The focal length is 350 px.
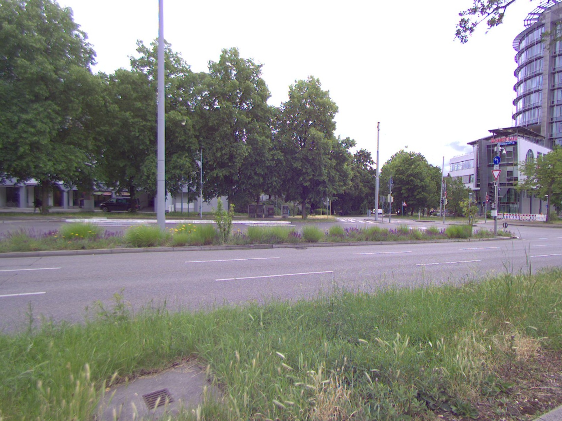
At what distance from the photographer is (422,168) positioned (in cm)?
6737

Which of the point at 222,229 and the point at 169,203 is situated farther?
the point at 169,203

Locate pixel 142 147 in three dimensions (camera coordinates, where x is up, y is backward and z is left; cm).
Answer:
(520, -3057, 1182)

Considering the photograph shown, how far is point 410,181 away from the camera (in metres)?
59.7

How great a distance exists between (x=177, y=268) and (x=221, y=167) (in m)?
24.1

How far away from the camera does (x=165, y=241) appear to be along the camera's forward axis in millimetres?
13457

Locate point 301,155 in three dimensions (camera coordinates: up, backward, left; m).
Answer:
(5.51, -36.30, -2.22)

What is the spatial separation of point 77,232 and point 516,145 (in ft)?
229

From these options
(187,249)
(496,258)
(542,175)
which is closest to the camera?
(496,258)

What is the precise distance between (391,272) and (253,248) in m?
6.45

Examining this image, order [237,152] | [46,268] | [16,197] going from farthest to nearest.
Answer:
[16,197]
[237,152]
[46,268]

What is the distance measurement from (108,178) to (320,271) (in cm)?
2980

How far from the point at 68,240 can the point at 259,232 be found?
690 cm

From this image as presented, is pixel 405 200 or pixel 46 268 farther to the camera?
pixel 405 200

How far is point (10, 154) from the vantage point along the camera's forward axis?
24000mm

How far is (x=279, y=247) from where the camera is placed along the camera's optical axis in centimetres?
1378

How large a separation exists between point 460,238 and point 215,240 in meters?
14.6

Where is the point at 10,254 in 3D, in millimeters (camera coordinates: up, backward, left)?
(-1294, -11156, 8234)

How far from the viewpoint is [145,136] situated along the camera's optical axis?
29.1 metres

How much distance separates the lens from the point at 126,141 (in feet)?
99.8

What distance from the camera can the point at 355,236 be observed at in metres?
17.3

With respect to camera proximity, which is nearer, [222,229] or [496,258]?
[496,258]

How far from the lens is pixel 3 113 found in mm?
24001
